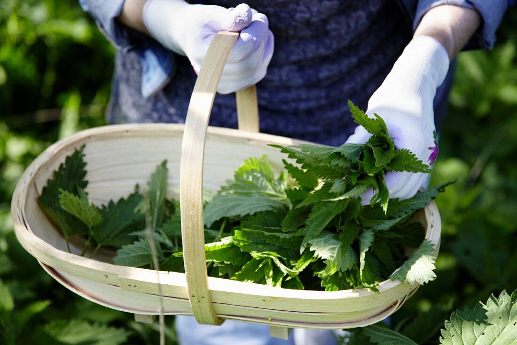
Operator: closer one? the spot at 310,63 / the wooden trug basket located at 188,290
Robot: wooden trug basket located at 188,290
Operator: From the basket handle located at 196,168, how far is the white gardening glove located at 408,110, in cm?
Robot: 27.3
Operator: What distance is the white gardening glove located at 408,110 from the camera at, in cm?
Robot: 94.4
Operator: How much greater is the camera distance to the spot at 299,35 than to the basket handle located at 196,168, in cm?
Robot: 21.7
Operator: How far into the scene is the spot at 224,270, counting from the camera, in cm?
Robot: 95.5
